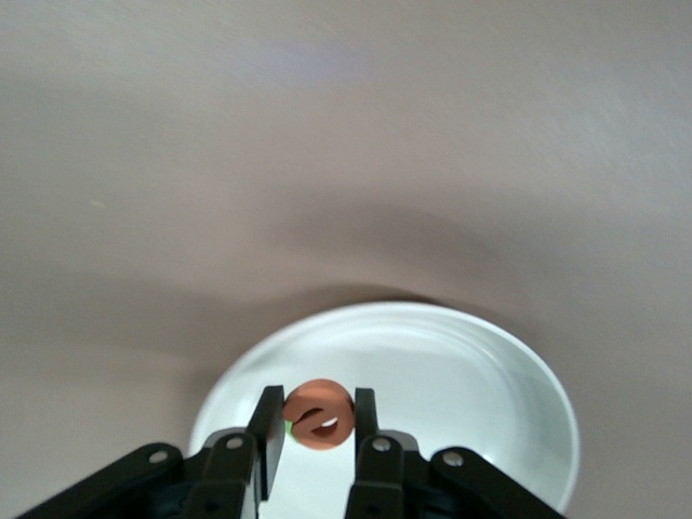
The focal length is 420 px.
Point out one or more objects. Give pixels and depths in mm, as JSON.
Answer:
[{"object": "beige plate", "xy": [519, 380], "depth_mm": 211}]

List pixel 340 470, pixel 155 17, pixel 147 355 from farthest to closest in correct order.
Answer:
1. pixel 340 470
2. pixel 147 355
3. pixel 155 17

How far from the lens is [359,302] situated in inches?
8.27

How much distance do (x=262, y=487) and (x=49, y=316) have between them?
0.154m

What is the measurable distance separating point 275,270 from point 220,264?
2.7 centimetres

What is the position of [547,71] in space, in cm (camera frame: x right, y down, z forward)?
(8.6, -8.2, 18.0)

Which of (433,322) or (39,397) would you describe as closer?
(433,322)

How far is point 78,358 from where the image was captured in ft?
0.705

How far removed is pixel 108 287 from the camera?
20.3 centimetres

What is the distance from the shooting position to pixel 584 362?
0.742ft

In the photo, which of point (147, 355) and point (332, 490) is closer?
point (147, 355)

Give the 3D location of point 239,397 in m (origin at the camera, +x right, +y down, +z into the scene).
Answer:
(-0.055, 0.069, 0.211)

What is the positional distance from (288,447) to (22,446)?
5.81 inches

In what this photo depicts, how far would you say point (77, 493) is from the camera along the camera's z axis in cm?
9.6

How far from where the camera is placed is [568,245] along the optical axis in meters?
0.205

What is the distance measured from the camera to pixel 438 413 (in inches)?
8.99

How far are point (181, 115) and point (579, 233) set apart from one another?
193 millimetres

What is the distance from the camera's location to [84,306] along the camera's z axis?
0.676 ft
